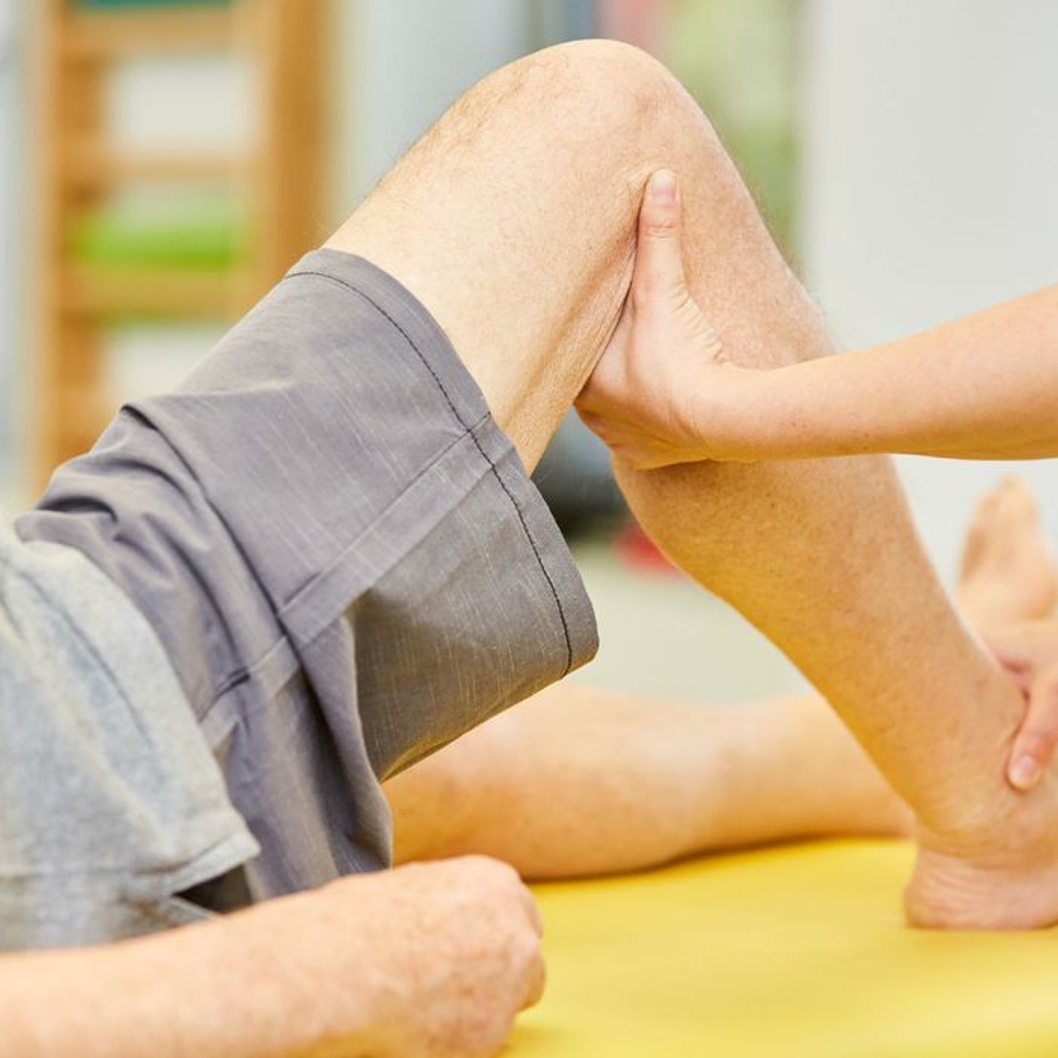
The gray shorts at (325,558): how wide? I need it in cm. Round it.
39

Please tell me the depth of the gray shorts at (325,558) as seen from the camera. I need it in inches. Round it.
67

